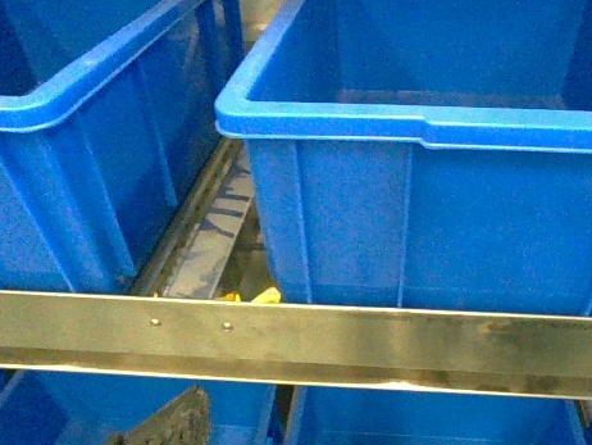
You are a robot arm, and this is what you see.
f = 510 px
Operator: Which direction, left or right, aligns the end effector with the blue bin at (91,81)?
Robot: Left
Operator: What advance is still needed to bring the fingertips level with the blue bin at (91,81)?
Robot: 0.274m
